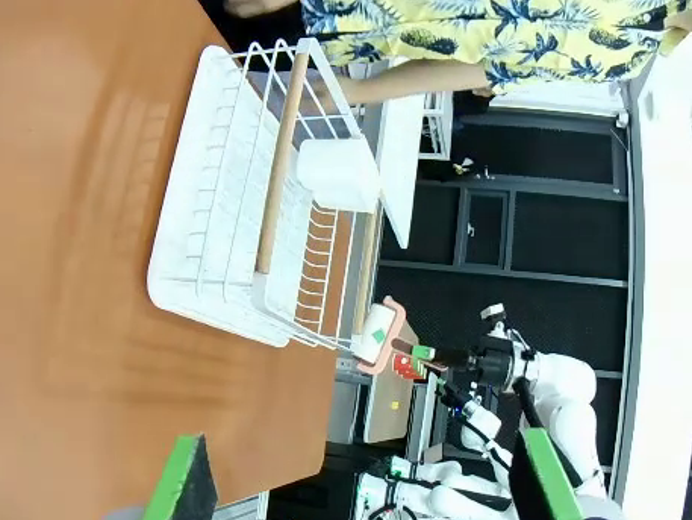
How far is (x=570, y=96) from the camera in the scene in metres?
3.901

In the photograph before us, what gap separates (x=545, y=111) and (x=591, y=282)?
1386mm

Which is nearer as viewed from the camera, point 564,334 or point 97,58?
point 97,58

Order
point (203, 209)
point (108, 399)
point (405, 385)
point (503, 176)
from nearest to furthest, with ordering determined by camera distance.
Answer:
point (108, 399)
point (203, 209)
point (405, 385)
point (503, 176)

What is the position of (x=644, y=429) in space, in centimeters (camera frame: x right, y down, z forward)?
(201.3, 112.0, 319.9)

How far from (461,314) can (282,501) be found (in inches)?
88.31

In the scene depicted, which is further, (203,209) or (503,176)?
(503,176)

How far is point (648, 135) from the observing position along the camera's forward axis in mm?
3588

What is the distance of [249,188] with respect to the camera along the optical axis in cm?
75.8

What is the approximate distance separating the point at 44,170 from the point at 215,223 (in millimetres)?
297

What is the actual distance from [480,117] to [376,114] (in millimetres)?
3141

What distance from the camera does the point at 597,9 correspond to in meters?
0.756

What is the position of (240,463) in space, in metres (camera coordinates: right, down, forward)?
(-0.162, 0.306, 0.784)

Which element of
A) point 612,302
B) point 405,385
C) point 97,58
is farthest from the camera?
point 612,302

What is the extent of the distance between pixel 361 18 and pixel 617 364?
3472 millimetres

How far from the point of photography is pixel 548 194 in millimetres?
3938

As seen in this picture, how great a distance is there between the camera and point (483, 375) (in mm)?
927

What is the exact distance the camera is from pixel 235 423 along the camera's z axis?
0.761 metres

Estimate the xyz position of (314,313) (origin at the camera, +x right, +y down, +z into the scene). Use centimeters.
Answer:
(-6.4, 10.6, 109.6)

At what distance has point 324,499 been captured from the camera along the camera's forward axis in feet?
6.494

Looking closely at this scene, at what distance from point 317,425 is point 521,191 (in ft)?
10.749

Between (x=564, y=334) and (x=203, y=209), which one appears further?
(x=564, y=334)

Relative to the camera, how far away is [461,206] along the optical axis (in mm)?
4085
